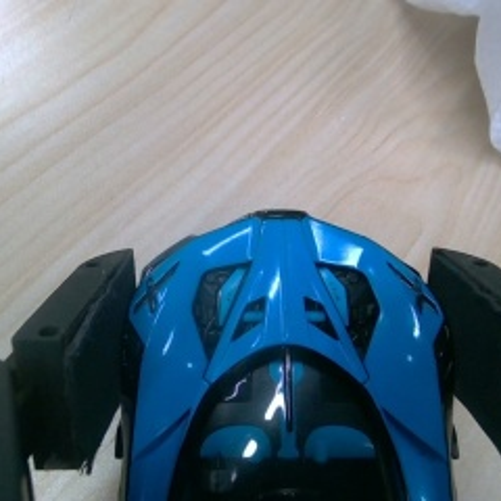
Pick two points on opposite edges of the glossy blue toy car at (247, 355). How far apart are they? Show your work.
True span: about 5.8 cm
Opposite edges: (126, 355), (449, 355)
Span in the image = 449 - 126 = 323 px
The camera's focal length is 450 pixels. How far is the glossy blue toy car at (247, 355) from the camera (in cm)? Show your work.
Distance = focal length * true span / span in the image = 450 * 5.8 / 323 = 8.1 cm
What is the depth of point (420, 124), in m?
0.179
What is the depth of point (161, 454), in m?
0.072
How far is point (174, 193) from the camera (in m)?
0.157
